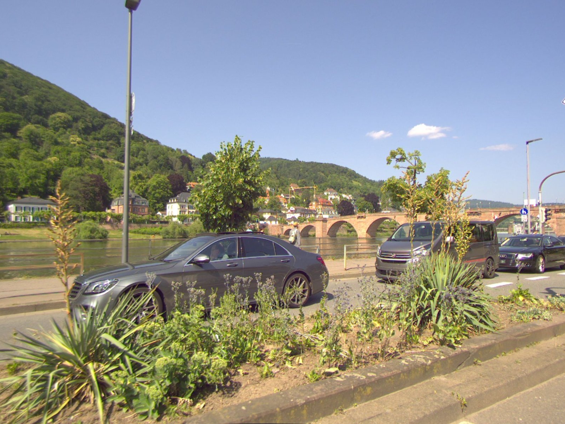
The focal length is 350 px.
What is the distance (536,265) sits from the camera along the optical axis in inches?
551

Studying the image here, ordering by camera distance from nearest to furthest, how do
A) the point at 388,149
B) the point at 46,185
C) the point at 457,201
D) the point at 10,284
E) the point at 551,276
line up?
the point at 46,185
the point at 457,201
the point at 10,284
the point at 551,276
the point at 388,149

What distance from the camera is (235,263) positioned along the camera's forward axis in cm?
646

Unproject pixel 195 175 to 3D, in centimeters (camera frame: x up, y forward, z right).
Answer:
(138, 1343, -342)

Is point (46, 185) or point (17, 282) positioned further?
point (17, 282)

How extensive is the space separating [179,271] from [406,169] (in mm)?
17346

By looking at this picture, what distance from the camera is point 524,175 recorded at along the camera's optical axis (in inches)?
919

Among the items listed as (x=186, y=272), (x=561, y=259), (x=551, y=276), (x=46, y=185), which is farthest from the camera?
(x=561, y=259)

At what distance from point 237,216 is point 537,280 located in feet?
32.2

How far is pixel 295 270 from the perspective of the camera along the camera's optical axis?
286 inches

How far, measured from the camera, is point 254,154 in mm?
12854

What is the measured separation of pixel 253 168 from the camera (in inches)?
488

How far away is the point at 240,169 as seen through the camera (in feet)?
42.2

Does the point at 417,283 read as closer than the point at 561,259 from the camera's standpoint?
Yes

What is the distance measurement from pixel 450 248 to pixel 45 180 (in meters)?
4.46

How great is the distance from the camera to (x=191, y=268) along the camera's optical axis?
19.0ft

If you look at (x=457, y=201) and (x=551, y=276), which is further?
(x=551, y=276)

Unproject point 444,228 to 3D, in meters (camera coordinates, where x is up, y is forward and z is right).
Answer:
(-0.22, 4.98, 2.26)

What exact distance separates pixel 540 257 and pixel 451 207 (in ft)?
41.0

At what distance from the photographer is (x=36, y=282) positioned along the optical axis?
896 centimetres

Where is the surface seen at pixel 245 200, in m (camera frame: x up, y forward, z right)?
(0.39, 12.50, -1.34)

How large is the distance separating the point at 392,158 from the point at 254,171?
11060 millimetres

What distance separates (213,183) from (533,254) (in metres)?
12.9
